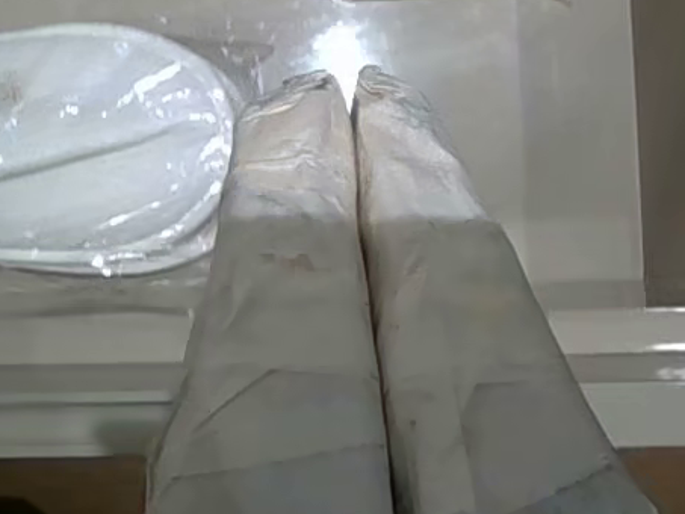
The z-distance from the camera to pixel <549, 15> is 45.4 centimeters.
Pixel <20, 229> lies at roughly 41.1 centimeters from the camera.
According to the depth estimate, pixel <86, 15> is 44.9 centimeters from the camera.
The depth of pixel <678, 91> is 40.9 centimeters.
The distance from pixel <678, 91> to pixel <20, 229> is 28.4 centimeters.
